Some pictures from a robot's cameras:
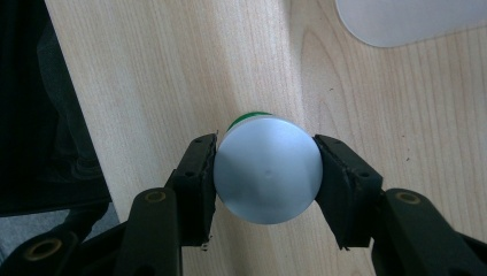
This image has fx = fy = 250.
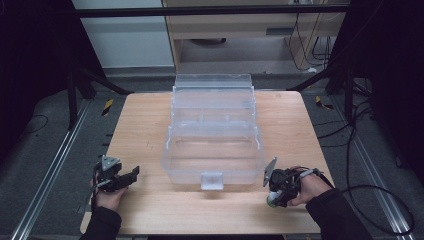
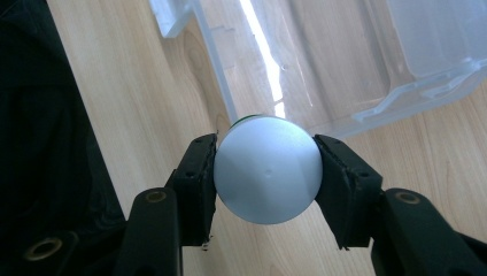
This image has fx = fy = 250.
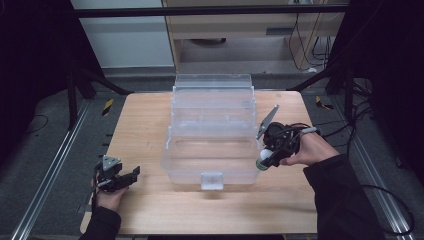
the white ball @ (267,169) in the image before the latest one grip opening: 1.5 inches
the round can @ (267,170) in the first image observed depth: 3.4 inches
